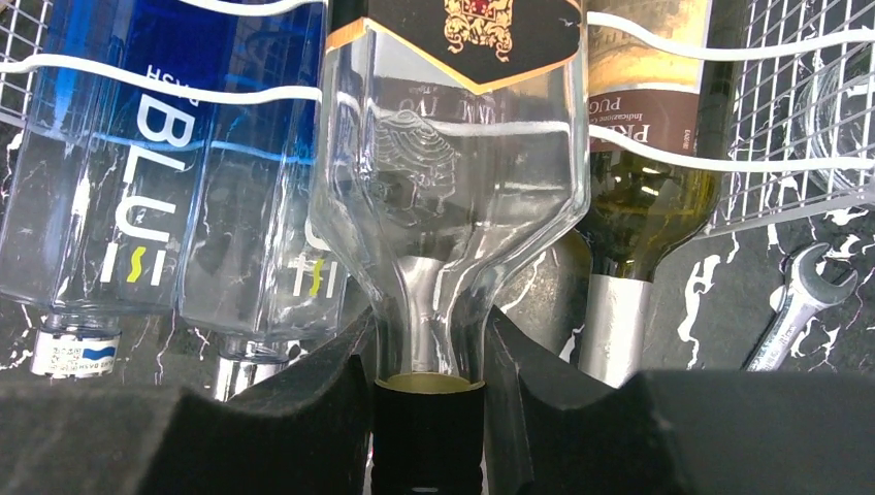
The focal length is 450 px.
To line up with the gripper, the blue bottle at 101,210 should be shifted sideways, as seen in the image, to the right.
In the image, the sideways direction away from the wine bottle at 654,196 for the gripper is left.
